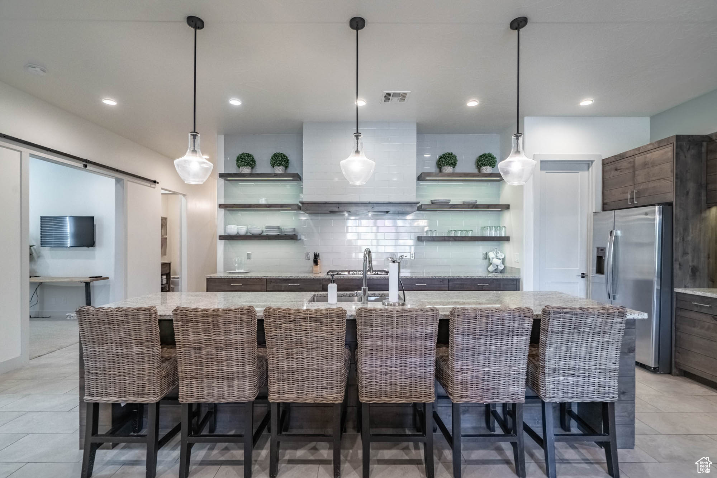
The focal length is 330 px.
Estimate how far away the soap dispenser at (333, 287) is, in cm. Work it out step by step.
Edge pixels: (332, 274), (332, 303)
Physical size ≈ 20.1 cm
Apparent size = 303 - 274 = 29 px
Distance from the camera = focal length · physical size / apparent size = 330 · 20.1 / 29 = 228.7 cm
